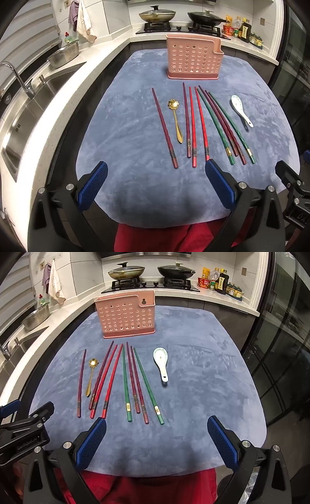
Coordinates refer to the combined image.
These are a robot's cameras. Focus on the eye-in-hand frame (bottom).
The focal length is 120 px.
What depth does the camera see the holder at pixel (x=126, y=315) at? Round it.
35 cm

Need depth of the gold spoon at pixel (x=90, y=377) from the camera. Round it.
30 cm

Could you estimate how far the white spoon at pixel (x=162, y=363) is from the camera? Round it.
32 cm

